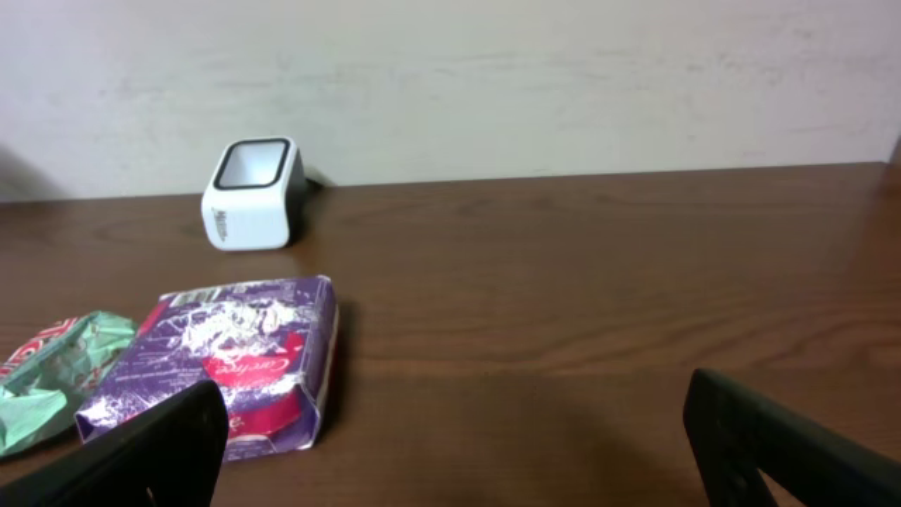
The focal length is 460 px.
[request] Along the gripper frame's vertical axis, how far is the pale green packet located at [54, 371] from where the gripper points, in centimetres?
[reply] 11.8 centimetres down
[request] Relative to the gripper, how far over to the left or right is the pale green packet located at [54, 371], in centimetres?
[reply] 25.1 centimetres left
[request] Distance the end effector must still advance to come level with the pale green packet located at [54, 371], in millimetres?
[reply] 157 millimetres
